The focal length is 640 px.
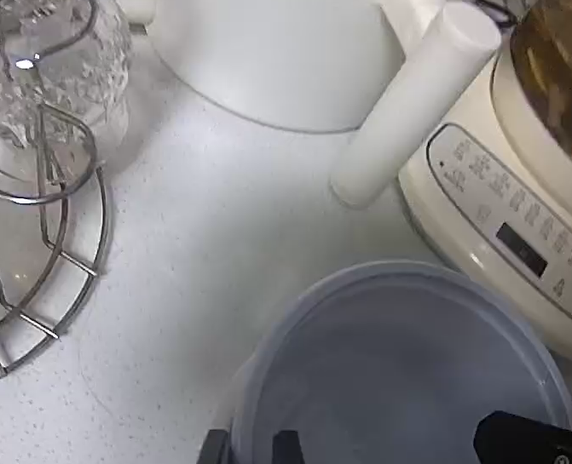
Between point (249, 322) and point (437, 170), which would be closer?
point (249, 322)

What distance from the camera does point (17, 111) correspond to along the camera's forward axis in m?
0.202

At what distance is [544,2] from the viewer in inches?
12.32

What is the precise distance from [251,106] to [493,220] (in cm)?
13.3

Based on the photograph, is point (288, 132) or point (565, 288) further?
point (288, 132)

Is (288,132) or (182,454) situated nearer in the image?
(182,454)

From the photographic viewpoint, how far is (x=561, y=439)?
0.154 m

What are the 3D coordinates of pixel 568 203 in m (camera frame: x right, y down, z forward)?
(0.154, -0.018, 0.325)

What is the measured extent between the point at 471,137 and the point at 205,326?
175 mm

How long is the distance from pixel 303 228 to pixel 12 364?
149mm

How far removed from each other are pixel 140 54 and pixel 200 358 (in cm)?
17.3

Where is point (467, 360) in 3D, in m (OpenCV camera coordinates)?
(0.057, 0.040, 0.193)

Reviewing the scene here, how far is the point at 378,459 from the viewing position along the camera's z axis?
191mm

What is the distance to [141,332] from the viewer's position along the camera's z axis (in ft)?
0.838

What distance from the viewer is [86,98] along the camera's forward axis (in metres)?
0.221

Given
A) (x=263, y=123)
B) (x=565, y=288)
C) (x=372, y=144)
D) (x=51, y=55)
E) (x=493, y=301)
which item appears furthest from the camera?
(x=263, y=123)

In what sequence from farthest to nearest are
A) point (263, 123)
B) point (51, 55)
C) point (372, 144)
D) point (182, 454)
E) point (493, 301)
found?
1. point (263, 123)
2. point (372, 144)
3. point (182, 454)
4. point (51, 55)
5. point (493, 301)

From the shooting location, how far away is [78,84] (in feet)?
0.704

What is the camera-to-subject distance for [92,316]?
0.252 metres

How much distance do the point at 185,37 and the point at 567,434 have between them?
247 millimetres

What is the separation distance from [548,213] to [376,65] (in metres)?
0.123

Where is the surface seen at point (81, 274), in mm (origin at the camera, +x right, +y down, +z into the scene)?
(-86, 17, 259)

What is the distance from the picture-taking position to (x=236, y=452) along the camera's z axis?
0.438 feet
